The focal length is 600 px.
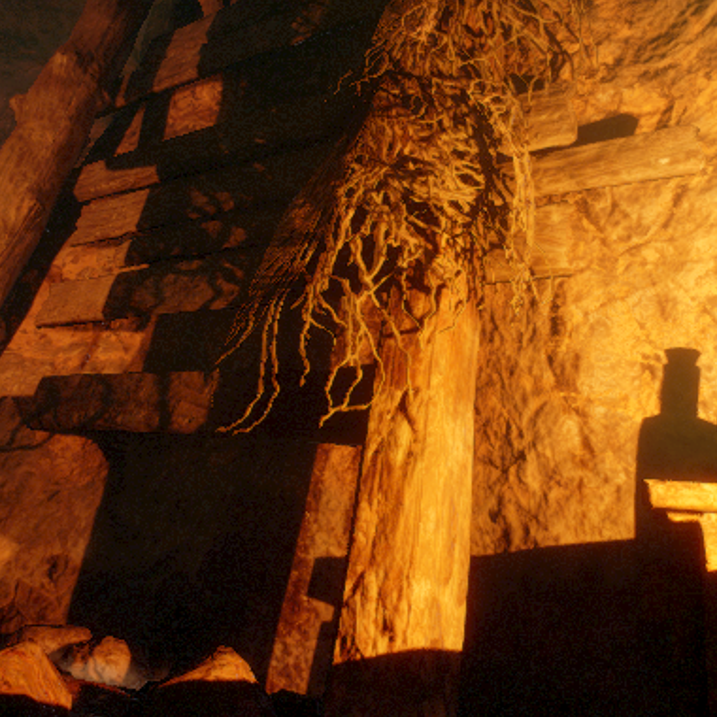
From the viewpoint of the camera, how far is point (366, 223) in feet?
5.25

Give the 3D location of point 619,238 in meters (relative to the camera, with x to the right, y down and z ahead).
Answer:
(0.91, -0.42, 2.03)

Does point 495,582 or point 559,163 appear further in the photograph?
point 495,582

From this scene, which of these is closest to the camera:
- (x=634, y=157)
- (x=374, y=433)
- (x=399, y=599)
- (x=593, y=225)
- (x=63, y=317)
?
(x=399, y=599)

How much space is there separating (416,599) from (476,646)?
0.97 meters

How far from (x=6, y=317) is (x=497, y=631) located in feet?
9.53

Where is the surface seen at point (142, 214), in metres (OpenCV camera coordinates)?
(-1.08, -0.74, 3.02)

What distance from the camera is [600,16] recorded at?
2.23 metres

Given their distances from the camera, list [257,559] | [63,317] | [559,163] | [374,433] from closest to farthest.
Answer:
[374,433] → [559,163] → [257,559] → [63,317]

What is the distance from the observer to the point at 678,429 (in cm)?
184

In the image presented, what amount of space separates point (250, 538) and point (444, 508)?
48.8 inches

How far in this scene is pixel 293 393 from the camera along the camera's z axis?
6.75ft

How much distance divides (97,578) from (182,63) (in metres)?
2.76

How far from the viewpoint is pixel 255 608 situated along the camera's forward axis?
2349 millimetres

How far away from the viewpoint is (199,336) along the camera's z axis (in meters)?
2.97

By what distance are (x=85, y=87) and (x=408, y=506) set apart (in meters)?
3.36

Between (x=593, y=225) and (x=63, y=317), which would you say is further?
(x=63, y=317)

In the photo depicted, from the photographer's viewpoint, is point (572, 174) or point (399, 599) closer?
point (399, 599)

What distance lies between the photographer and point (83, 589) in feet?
8.17

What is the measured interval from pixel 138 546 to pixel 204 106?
95.8 inches

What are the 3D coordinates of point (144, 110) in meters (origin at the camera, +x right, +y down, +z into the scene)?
(-1.36, -1.59, 3.79)

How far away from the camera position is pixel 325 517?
239 centimetres

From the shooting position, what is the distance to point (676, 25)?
81.2 inches
